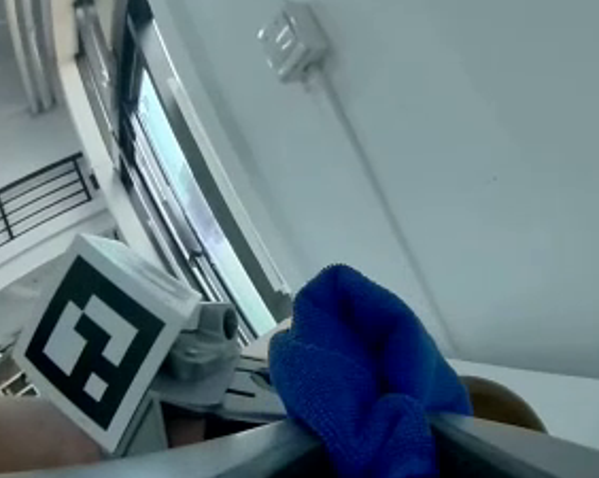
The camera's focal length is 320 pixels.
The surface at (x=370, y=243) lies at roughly 49.4 centimeters from the camera.
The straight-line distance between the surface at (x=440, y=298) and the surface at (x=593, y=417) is 25.6 centimeters.
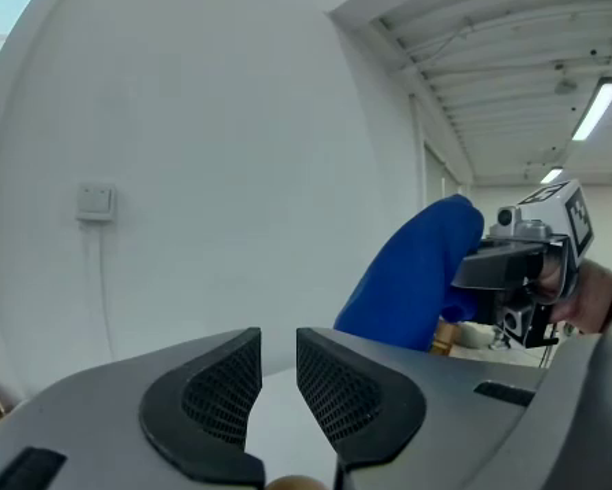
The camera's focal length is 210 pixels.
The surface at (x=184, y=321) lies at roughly 49.2 centimeters from the camera.
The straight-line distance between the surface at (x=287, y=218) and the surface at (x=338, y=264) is 35.4 centimeters.
